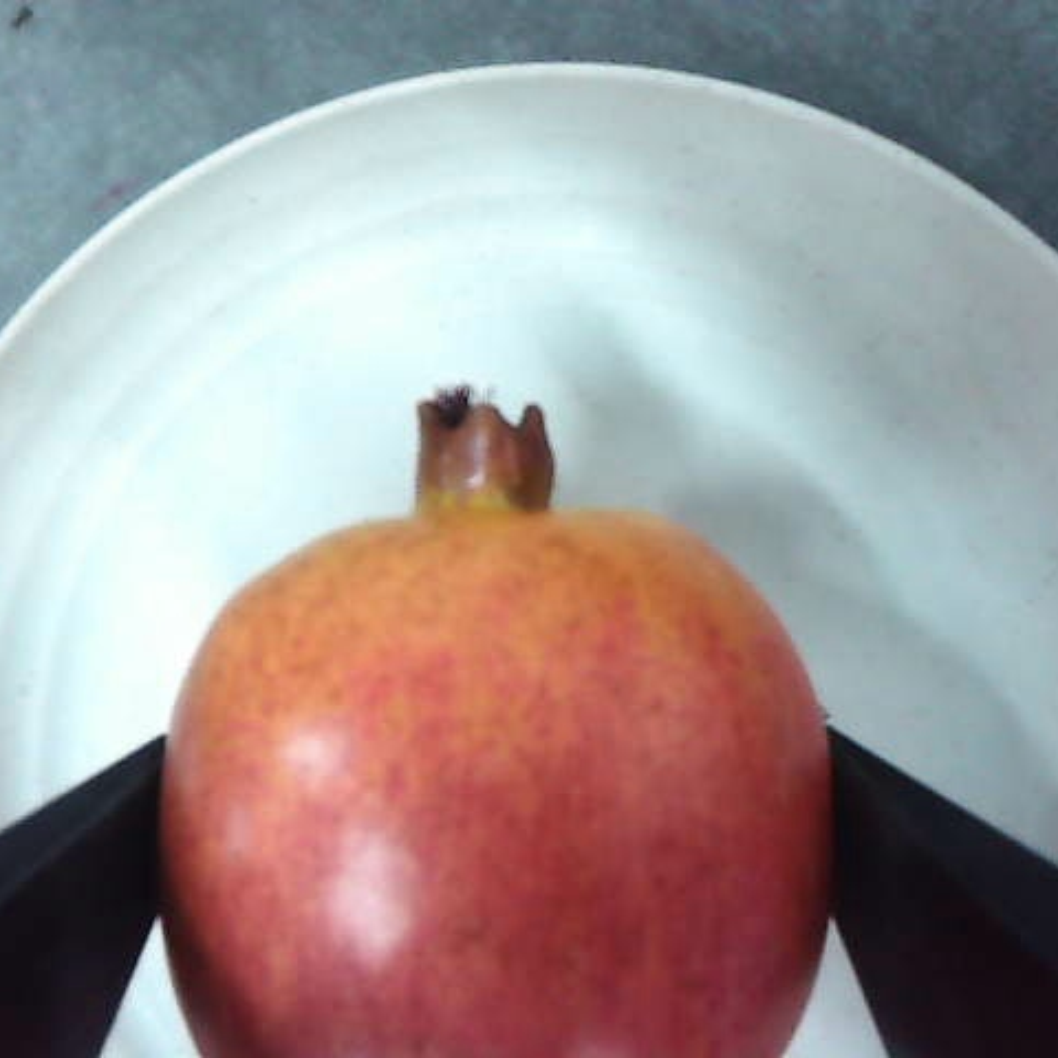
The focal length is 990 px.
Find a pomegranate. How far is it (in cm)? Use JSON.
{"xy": [497, 799], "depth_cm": 8.4}
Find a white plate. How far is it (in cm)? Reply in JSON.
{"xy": [785, 340], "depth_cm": 15.5}
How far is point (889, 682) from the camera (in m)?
0.148
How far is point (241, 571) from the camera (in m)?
0.167
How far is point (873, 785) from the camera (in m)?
0.108
